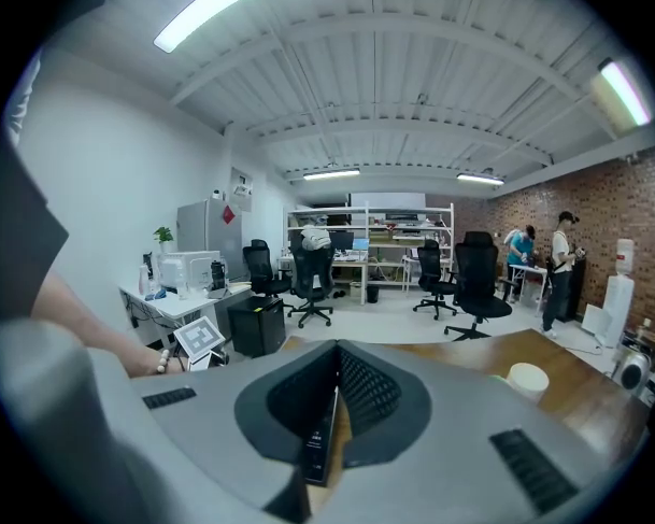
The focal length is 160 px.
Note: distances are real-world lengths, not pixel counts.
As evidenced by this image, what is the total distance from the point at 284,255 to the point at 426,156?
3.572m

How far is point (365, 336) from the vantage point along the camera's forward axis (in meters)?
1.613

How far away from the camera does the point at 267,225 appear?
10.005 ft

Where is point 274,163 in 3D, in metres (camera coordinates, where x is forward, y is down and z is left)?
(3.137, -2.149, 1.158)

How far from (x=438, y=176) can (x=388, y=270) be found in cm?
238.2

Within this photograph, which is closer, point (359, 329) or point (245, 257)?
point (359, 329)

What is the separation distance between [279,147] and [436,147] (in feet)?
9.197

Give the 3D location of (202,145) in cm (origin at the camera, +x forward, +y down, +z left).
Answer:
(147.1, -142.8, 155.1)

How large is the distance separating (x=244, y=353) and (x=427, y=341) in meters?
1.749

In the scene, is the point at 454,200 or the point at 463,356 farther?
the point at 454,200

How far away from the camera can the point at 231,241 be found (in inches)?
60.76

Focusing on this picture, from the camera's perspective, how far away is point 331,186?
3716 millimetres

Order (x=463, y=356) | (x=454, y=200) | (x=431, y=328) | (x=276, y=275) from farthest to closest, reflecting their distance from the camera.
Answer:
1. (x=454, y=200)
2. (x=276, y=275)
3. (x=431, y=328)
4. (x=463, y=356)

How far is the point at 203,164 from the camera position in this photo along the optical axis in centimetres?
155.4

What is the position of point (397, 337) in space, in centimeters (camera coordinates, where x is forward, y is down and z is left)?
(154.0, 80.1, -73.6)

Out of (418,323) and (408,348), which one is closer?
(408,348)

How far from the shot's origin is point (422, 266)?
2.155 metres

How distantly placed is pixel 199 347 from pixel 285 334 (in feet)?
5.092

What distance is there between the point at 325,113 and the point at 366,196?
327.5 centimetres

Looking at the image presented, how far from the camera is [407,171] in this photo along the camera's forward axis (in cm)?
302.0

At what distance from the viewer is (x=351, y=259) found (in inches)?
105.58

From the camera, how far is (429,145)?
7.037ft

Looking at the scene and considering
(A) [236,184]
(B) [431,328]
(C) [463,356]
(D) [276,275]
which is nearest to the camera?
(C) [463,356]
